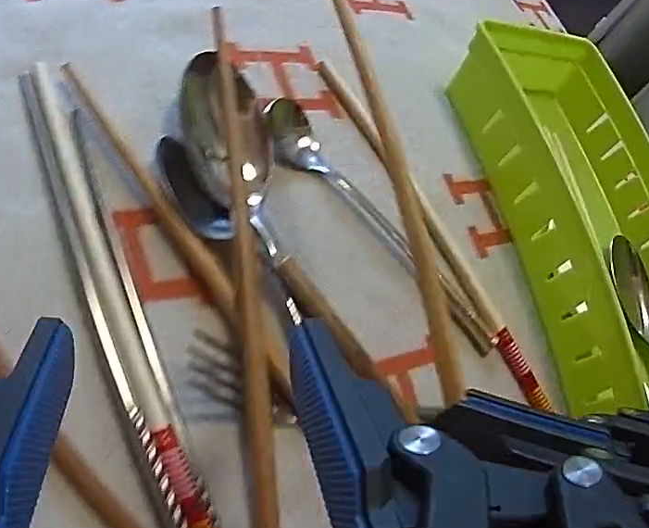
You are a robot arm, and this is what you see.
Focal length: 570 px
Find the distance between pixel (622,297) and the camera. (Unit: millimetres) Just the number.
288
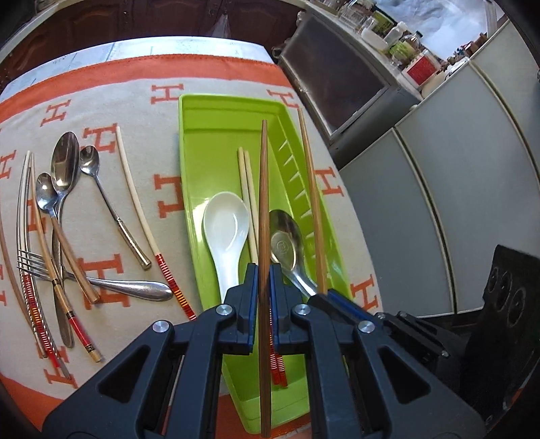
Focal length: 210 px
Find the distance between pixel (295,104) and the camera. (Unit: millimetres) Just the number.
298
